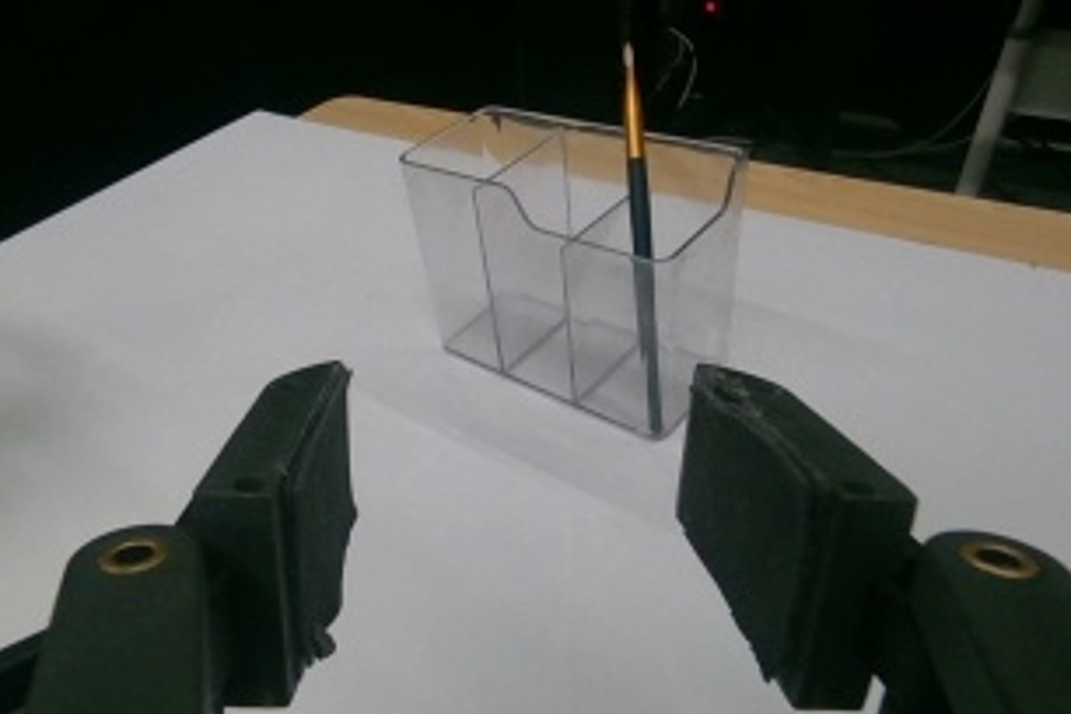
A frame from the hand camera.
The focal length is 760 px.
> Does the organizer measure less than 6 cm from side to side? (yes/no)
no
